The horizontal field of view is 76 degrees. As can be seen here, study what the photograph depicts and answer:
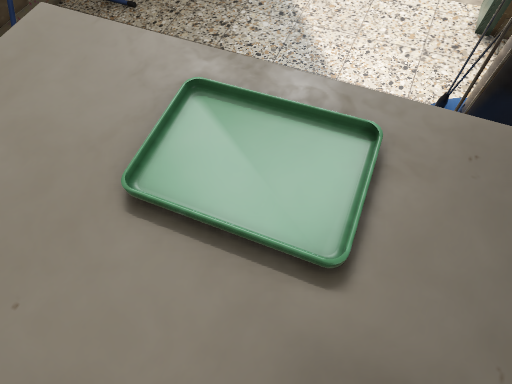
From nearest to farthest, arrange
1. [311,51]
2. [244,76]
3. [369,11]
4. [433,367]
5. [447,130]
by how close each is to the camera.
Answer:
[433,367], [447,130], [244,76], [311,51], [369,11]

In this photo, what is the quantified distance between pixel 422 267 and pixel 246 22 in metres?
1.662

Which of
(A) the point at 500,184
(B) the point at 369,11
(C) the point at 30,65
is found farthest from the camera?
(B) the point at 369,11

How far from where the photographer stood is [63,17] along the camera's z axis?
1.377 feet

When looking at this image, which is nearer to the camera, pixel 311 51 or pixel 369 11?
pixel 311 51

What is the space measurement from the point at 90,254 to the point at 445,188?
0.300 m

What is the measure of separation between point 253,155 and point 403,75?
135.8 centimetres

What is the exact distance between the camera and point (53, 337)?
24.1 centimetres

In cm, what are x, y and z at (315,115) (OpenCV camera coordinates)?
(5.6, -7.3, 31.1)

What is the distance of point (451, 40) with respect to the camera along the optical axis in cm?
148.4

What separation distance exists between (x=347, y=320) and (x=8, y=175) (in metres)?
0.328

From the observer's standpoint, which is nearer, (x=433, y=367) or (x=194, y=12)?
(x=433, y=367)

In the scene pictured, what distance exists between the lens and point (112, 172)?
305mm

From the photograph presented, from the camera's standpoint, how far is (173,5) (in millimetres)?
1735

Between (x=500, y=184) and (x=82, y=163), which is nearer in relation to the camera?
(x=500, y=184)

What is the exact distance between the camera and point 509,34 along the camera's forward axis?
144.2cm

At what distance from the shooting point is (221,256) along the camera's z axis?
26.1cm

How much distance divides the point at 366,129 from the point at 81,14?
0.386m

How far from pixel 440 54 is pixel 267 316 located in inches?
63.53

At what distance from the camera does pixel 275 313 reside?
239mm

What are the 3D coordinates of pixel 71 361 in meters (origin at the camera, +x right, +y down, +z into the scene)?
(-0.131, 0.120, 0.232)

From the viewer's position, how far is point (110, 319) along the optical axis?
9.60 inches

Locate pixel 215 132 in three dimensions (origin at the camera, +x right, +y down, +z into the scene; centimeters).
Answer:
(-3.9, -5.7, 31.4)
